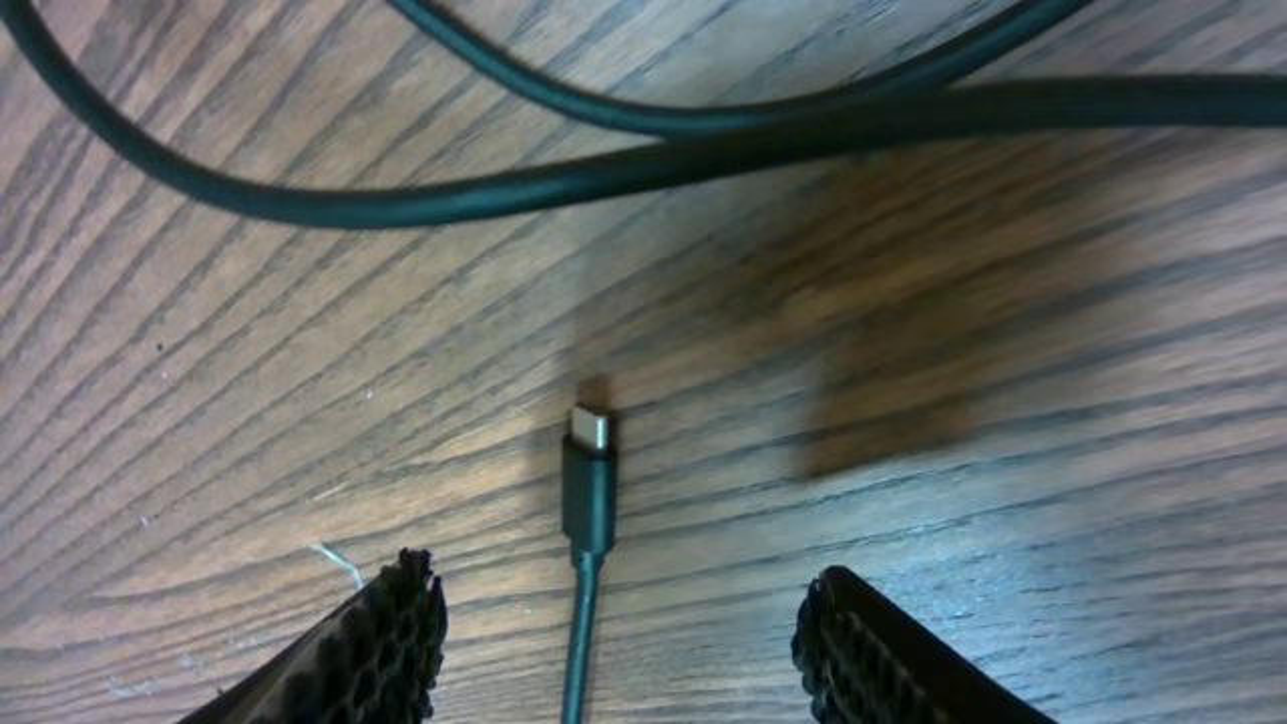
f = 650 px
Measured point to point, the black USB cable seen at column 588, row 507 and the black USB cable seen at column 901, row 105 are 8.5 centimeters apart.
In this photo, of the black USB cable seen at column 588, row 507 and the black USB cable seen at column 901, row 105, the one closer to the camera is the black USB cable seen at column 901, row 105.
